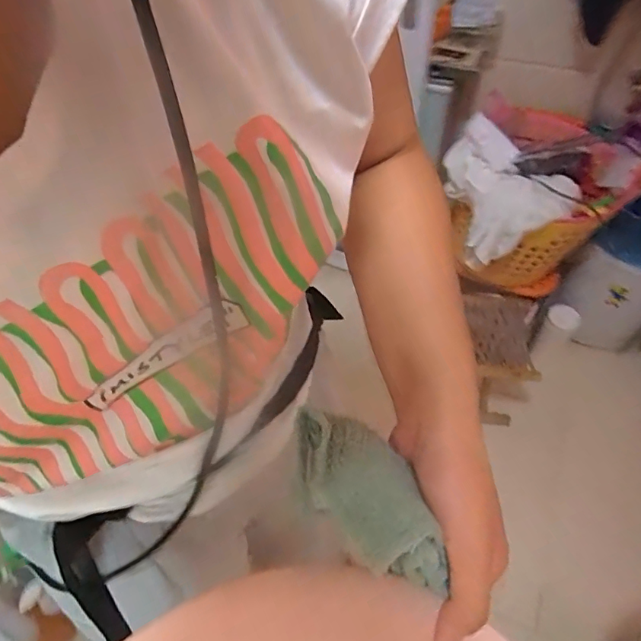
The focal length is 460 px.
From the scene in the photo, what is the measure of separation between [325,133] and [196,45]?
3.11 inches

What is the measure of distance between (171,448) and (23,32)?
21.1cm

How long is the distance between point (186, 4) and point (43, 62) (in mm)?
57

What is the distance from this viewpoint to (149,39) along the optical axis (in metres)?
0.155

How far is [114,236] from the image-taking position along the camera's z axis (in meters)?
0.185

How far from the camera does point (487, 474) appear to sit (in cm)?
26.2

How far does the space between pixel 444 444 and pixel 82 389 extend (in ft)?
0.637

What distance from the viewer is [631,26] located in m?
1.120

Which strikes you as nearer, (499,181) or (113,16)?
(113,16)

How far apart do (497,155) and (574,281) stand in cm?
54.0

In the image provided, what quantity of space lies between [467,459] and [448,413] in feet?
0.089

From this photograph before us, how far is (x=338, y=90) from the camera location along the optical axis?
0.219 metres

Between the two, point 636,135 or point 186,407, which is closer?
point 186,407

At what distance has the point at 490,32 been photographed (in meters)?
1.157

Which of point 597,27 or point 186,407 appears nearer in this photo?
point 186,407

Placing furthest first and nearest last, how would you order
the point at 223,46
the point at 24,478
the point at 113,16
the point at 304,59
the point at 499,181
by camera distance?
the point at 499,181 → the point at 24,478 → the point at 304,59 → the point at 223,46 → the point at 113,16

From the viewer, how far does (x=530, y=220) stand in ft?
3.304

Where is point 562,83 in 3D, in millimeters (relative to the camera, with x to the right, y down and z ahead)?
(680, -665, 1283)

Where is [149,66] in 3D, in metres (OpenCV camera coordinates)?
(-0.059, -0.088, 0.159)

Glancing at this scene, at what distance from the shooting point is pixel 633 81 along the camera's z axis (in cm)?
116.3

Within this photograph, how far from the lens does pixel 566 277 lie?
4.505 feet

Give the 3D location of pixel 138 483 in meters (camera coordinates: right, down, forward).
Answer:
(-0.113, 0.101, 0.284)

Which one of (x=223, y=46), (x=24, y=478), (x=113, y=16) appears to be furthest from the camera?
(x=24, y=478)
